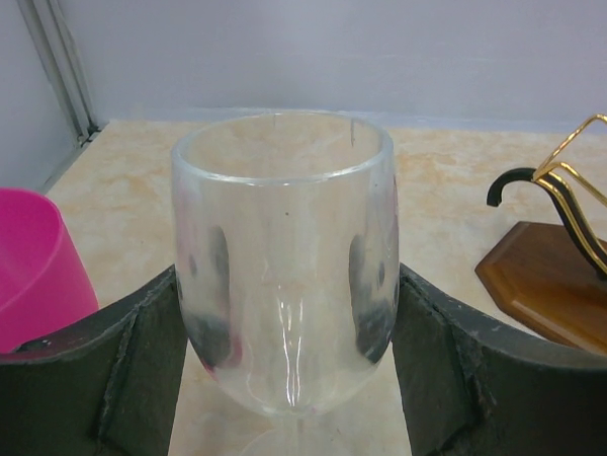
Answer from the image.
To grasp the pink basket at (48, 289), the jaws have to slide left.
